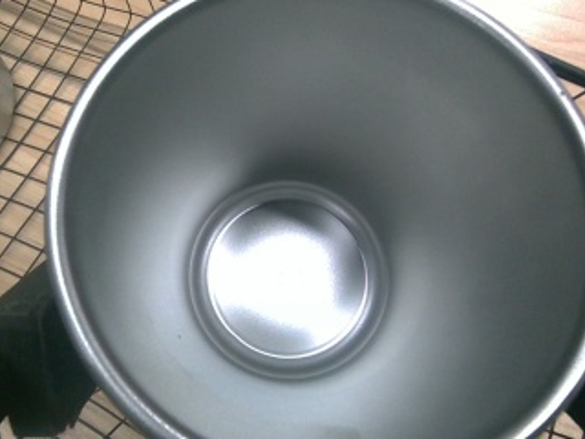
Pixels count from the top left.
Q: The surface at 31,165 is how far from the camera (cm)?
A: about 16.5 cm
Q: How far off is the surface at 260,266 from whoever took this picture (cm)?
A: about 12.3 cm
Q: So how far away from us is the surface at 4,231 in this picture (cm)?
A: about 15.6 cm
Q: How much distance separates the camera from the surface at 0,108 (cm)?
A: about 16.1 cm
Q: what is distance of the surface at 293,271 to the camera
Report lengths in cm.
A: about 12.3 cm
